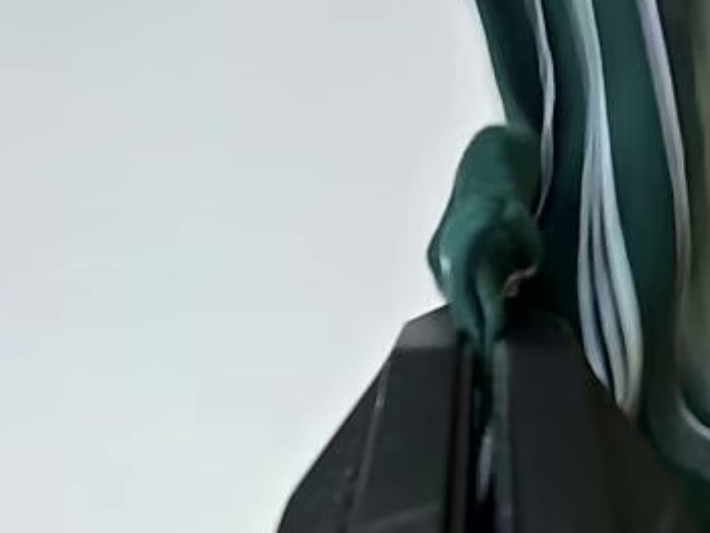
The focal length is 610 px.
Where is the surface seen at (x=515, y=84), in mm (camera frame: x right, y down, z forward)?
(28, -32, 104)

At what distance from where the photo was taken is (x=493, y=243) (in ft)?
0.258

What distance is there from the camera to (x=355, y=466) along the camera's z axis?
6.4 centimetres

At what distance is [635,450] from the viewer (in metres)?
0.061

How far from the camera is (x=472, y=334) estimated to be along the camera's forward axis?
77 mm

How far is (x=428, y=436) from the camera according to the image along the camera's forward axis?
64 mm

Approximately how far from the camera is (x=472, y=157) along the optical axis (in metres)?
0.094

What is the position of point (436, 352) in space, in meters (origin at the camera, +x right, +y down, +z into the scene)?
(0.010, 0.011, 0.074)

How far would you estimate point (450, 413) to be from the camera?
0.066 m

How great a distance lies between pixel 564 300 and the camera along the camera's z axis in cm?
9.3

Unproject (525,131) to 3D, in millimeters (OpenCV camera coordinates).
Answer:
(29, -23, 100)

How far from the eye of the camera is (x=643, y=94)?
0.096 metres
